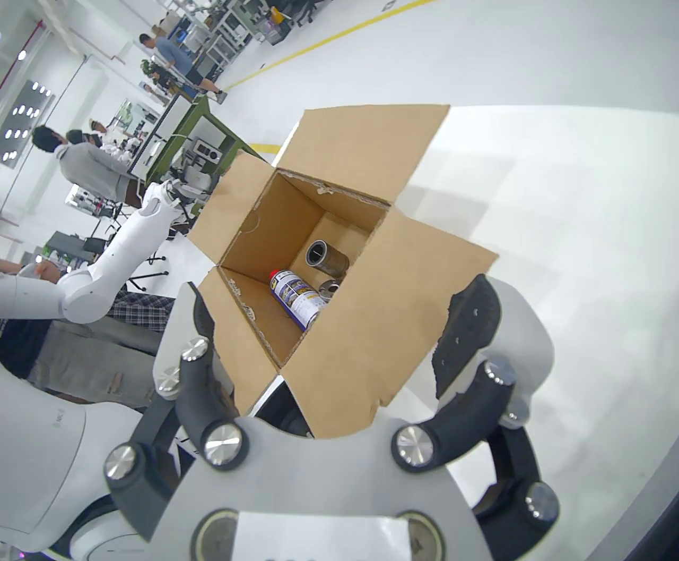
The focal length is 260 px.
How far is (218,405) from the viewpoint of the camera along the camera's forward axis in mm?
68

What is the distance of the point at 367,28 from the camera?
7.373 feet

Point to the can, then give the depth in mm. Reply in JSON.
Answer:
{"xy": [296, 298], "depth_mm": 458}

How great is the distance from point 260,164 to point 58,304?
1.815 feet

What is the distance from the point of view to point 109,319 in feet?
2.608

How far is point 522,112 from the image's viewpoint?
14.59 inches

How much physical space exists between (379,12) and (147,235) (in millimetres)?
3050

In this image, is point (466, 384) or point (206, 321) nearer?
point (466, 384)

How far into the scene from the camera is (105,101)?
180.81 inches

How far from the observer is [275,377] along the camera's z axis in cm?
29.9

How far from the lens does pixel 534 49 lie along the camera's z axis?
1.094 metres

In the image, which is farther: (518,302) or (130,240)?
(130,240)

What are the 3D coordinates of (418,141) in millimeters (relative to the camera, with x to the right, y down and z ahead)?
(95, -141, 270)

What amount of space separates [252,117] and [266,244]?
3.659 meters

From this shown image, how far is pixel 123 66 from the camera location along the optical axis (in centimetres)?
453.2

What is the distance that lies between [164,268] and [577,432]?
378.4 centimetres

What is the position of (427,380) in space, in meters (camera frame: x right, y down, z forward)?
(0.133, 0.150, 0.343)

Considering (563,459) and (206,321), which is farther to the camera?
(563,459)
